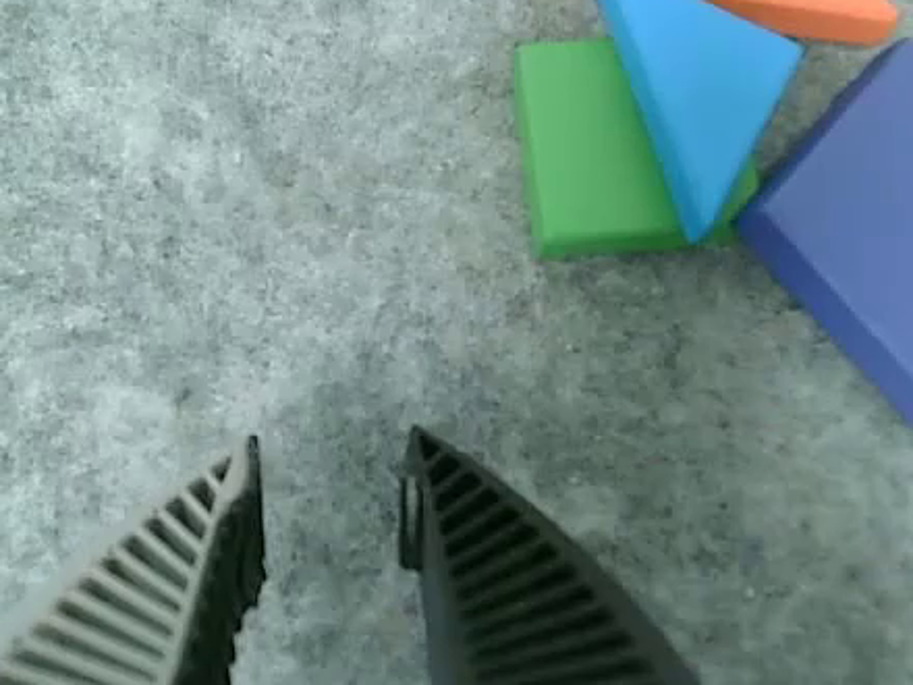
how long the green square is? Round it.
Answer:
0.03 meters
In this image, is the green square narrower than 0.042 meters? Yes or no?
Answer:
Yes
In this picture, how far from the camera is the green square? Round it.
Answer:
0.14 meters
How far does the light blue triangle lie from the point of view of this shot? Round it.
Answer:
0.14 meters
